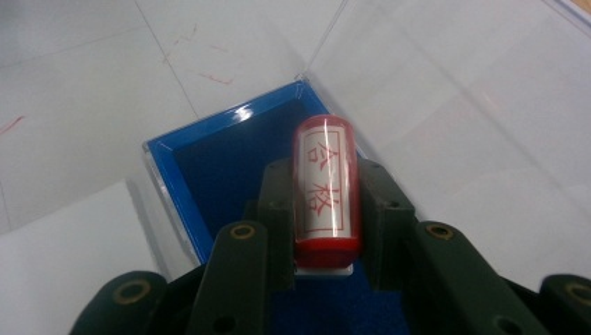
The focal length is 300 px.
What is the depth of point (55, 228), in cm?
12.8
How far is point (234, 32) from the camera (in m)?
0.191
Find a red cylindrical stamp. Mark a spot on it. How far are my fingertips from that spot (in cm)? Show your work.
Where the fingertips would meet: pixel (318, 184), depth ≈ 11.2 cm
Red cylindrical stamp: pixel (325, 154), depth ≈ 9.3 cm
Ahead = object depth - fingertip depth = 9.3 - 11.2 = -1.9 cm
Right of the fingertips ≈ 0.0 cm
Down from the fingertips ≈ -1.0 cm
Distance = √(ahead² + right² + down²) = √((-1.9)² + 0.0² + (-1.0)²) = 2.1 cm
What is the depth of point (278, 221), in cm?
7.6
